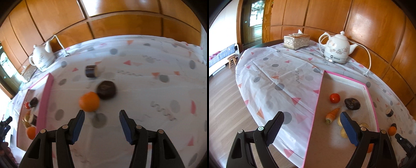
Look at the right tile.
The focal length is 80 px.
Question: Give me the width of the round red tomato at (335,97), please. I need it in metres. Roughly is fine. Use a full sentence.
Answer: The round red tomato at (335,97) has a width of 0.03 m.

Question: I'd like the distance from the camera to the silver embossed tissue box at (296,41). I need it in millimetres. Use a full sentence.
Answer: In this image, the depth of the silver embossed tissue box at (296,41) is roughly 433 mm.

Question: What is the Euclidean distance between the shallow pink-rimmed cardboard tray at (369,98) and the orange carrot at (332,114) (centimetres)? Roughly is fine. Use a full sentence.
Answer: Between the shallow pink-rimmed cardboard tray at (369,98) and the orange carrot at (332,114), the distance is 17 cm.

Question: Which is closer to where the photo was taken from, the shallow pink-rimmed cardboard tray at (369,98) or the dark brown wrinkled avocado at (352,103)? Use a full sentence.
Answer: Of the shallow pink-rimmed cardboard tray at (369,98) and the dark brown wrinkled avocado at (352,103), the shallower in depth is the dark brown wrinkled avocado.

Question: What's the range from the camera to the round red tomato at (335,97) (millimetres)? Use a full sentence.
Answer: Looking through the camera, the round red tomato at (335,97) is about 204 mm away.

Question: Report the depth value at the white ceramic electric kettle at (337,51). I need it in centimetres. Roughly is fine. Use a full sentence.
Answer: Relative to the camera, the white ceramic electric kettle at (337,51) sits at a depth of 37 cm.

